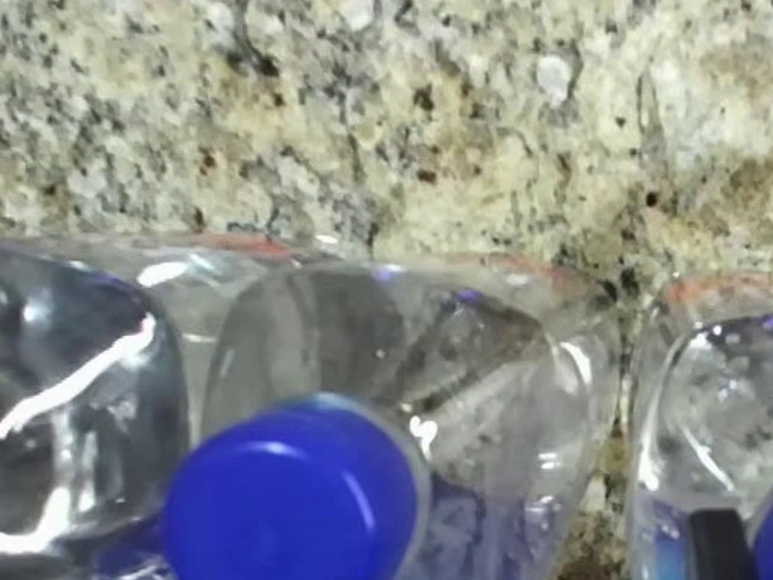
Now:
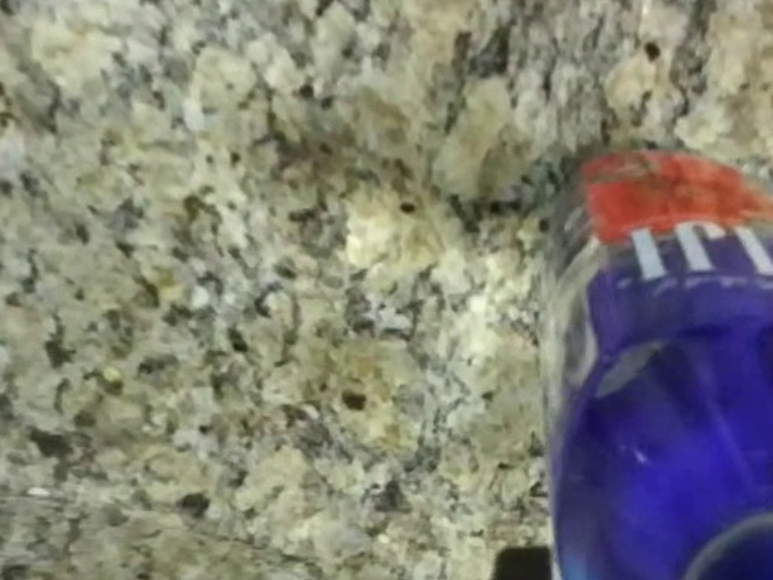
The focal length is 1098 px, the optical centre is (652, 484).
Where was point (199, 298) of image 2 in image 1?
out of view
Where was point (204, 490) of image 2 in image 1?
out of view
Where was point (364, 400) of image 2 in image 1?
out of view
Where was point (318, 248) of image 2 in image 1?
out of view
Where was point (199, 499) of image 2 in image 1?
out of view
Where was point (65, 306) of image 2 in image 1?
out of view
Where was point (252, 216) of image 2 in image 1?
out of view
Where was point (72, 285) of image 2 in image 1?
out of view
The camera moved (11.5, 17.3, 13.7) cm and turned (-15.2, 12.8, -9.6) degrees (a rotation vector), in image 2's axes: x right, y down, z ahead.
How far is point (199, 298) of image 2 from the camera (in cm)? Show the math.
Same point in image 1: out of view, so can't triangulate
Depth ≈ 29.2 cm
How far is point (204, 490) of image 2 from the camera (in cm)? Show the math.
Same point in image 1: out of view, so can't triangulate
Depth ≈ 31.9 cm
